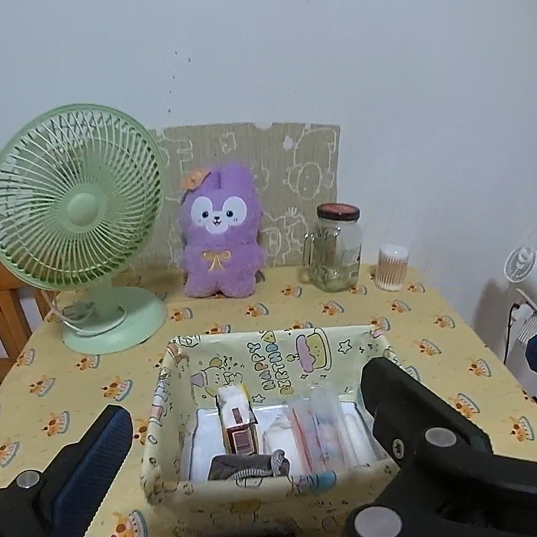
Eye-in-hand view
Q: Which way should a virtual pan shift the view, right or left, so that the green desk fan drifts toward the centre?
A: left
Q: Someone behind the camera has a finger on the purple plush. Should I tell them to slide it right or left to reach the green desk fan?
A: left
